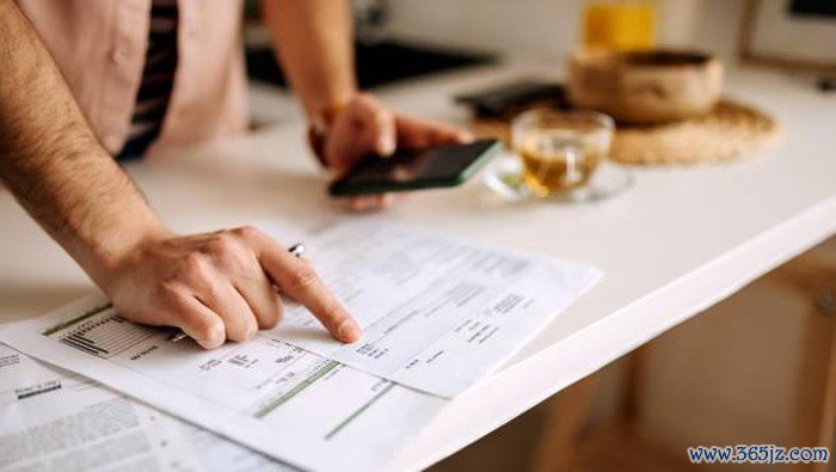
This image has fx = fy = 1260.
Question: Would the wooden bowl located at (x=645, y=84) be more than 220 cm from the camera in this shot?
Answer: No.

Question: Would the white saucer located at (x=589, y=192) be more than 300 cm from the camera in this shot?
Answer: No.

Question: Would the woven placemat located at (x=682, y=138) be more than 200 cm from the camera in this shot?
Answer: No.

